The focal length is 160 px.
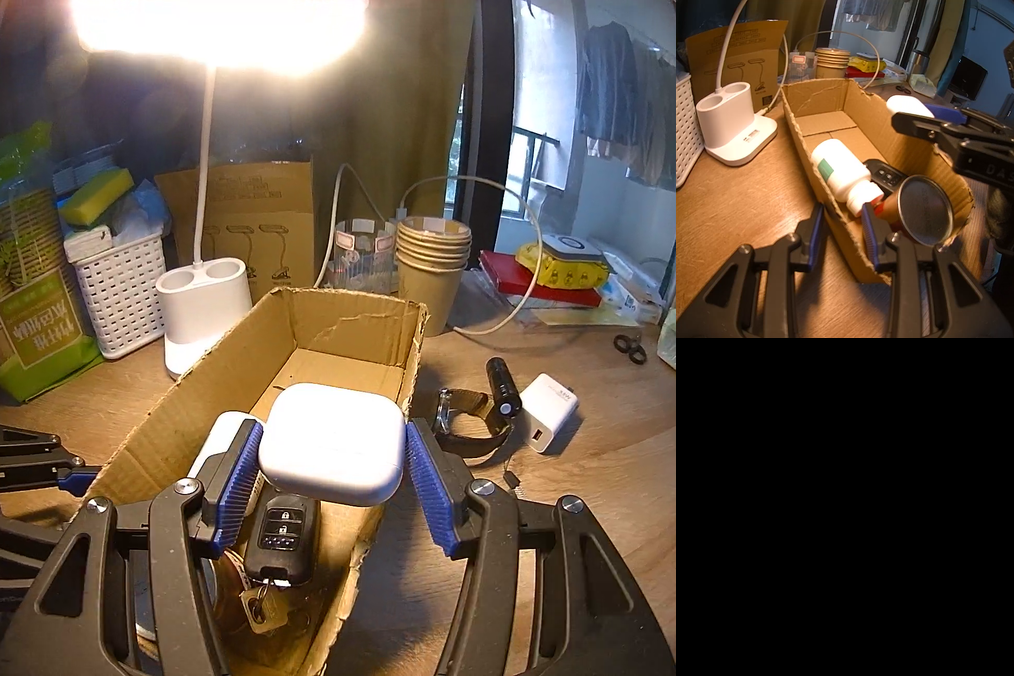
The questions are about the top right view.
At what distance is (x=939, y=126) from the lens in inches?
3.87

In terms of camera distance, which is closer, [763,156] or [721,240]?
[721,240]

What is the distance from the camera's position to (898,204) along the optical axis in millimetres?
96

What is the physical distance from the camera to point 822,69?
27.1cm

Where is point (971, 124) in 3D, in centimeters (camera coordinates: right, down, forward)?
(13.5, -4.6, 12.4)

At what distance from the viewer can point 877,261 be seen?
6.8 centimetres

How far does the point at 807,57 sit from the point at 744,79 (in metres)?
0.115

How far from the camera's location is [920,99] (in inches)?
18.41

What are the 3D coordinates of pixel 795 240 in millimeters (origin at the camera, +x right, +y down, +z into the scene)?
(-25, 37, 75)

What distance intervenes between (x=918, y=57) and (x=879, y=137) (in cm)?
56.8

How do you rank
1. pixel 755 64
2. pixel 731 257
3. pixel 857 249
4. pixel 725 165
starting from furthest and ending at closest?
pixel 755 64 > pixel 725 165 > pixel 857 249 > pixel 731 257

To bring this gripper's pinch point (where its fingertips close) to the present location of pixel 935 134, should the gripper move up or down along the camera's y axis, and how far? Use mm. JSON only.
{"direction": "up", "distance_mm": 58}

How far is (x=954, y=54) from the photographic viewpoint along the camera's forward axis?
0.728m

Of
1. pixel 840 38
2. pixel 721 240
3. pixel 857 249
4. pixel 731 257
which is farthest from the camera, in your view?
pixel 840 38

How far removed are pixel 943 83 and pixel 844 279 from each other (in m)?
1.301

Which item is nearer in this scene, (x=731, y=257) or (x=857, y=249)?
(x=731, y=257)

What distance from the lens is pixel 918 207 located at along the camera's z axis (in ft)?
0.325

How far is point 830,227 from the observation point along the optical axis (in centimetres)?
13.8

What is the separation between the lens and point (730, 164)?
16.1 centimetres

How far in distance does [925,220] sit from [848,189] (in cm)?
7.0

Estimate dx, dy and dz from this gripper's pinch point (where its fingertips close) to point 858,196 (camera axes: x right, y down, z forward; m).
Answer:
(0.015, -0.011, 0.005)

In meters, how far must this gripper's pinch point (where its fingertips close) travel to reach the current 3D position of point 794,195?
0.059

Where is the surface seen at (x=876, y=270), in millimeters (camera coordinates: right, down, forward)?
(16, 52, 68)

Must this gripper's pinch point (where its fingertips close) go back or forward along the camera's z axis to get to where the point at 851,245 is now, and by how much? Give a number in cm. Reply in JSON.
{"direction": "back", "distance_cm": 3.9}

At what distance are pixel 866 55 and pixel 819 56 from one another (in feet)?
0.774

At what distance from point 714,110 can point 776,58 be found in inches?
5.84

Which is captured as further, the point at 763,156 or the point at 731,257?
the point at 763,156
